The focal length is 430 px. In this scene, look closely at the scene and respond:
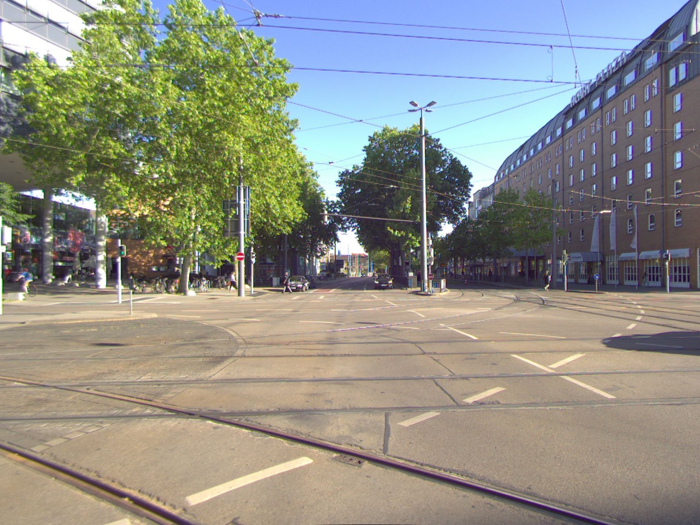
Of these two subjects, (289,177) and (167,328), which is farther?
(289,177)

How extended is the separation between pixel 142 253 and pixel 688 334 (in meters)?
73.0

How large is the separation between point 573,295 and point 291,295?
1210cm

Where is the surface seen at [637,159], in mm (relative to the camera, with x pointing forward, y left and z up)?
(47105, -32426, 11156)

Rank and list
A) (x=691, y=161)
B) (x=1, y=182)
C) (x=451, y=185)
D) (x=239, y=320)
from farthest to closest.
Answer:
1. (x=451, y=185)
2. (x=691, y=161)
3. (x=1, y=182)
4. (x=239, y=320)

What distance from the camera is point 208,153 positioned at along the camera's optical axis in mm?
31001

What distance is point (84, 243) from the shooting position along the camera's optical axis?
5916cm

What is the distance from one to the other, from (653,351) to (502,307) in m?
6.95

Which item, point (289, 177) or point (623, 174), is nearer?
point (289, 177)

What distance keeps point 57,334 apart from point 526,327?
9.75 m

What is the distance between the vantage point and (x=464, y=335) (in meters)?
8.62

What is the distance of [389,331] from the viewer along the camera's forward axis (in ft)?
29.7

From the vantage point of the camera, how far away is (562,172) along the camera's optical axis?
66.0m

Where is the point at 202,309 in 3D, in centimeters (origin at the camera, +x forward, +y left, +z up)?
(1317, 442, -136)

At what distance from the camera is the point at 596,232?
5588cm

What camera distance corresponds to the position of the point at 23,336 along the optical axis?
8496 millimetres

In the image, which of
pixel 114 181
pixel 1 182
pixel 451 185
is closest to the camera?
pixel 1 182

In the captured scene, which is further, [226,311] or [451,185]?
[451,185]

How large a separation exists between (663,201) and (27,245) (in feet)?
233

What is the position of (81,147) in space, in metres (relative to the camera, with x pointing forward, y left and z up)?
(25.75, 15.49, 6.38)

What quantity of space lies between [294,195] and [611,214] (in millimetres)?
33277

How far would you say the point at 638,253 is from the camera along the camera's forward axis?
154 ft

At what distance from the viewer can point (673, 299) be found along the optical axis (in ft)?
54.2
